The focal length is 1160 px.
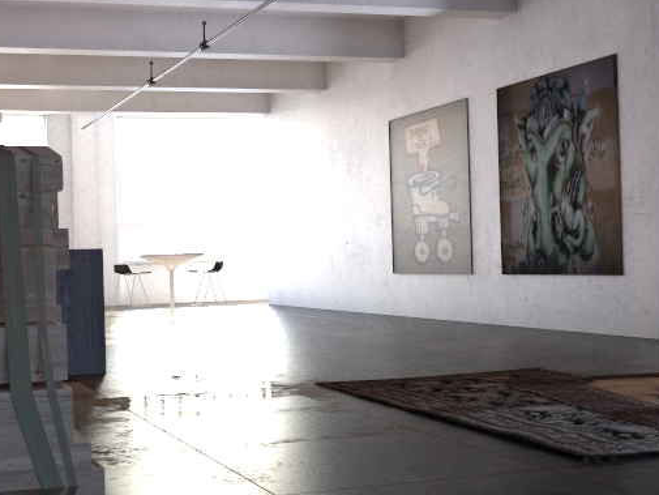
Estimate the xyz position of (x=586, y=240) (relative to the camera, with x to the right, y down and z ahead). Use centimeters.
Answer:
(257, -6, 1174)

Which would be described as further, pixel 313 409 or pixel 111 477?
pixel 313 409

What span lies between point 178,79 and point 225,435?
1250 centimetres

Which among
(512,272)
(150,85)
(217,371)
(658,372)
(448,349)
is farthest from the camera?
(150,85)

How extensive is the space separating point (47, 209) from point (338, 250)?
1421cm

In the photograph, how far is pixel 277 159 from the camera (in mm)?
20592

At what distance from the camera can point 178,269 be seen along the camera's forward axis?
23247 mm

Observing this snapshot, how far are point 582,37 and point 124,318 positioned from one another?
8692 mm

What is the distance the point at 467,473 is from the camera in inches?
175

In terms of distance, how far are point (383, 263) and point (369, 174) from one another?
1.34 meters

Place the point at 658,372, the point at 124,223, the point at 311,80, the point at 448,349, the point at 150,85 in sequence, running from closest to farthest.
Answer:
the point at 658,372 → the point at 448,349 → the point at 150,85 → the point at 311,80 → the point at 124,223

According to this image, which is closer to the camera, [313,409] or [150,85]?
[313,409]

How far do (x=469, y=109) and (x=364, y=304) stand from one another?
4.15 m

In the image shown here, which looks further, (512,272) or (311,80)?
(311,80)

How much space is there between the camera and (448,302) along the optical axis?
14581mm

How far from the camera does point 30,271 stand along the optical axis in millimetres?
3744

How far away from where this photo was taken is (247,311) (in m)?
18.6

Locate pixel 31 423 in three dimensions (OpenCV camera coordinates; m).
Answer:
(-0.90, 0.53, 3.46)

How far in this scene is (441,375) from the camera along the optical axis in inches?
313

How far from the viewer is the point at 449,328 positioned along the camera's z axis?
13.0 metres

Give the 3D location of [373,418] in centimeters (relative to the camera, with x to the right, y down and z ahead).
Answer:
(23, 89, 600)

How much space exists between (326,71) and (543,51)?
20.7ft

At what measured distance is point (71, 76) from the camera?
55.2 ft
